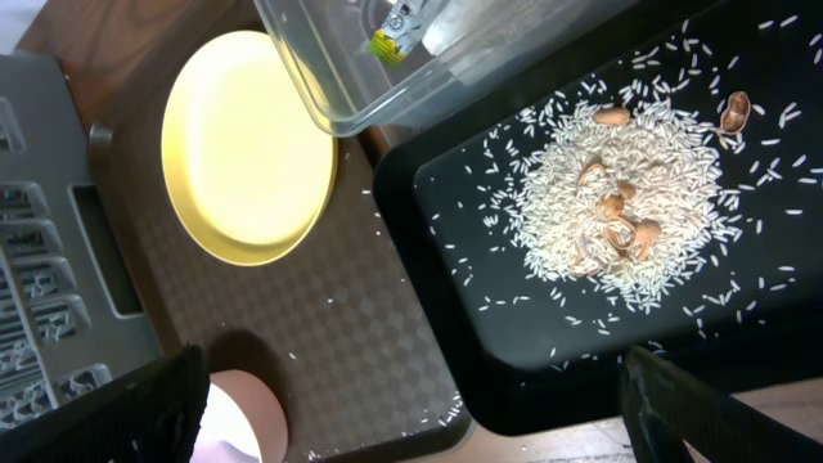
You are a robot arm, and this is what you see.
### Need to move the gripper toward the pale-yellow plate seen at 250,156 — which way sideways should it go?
left

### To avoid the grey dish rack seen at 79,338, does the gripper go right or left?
right

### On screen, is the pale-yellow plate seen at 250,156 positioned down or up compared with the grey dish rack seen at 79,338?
up

